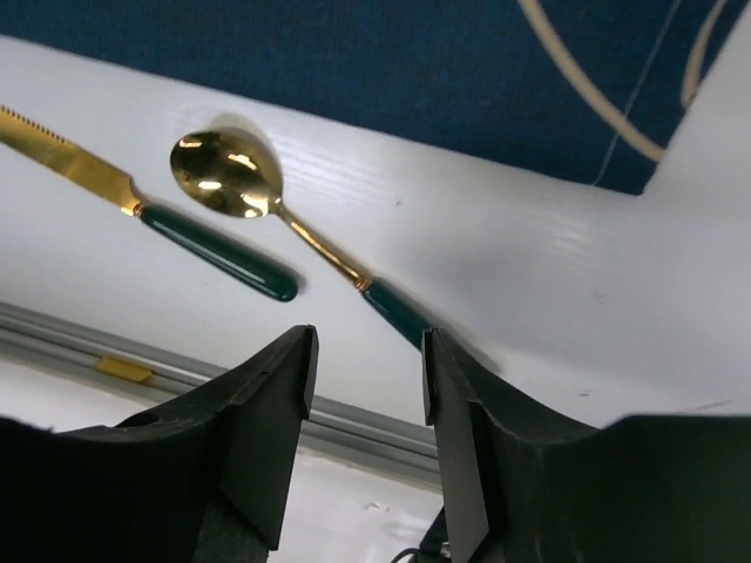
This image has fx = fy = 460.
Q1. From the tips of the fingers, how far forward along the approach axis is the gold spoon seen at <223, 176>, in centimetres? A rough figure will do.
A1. 8

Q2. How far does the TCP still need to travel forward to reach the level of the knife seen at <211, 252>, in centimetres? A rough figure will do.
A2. 7

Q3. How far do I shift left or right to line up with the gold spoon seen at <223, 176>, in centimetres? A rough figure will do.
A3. left: 6

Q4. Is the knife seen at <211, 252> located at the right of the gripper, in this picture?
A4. nope

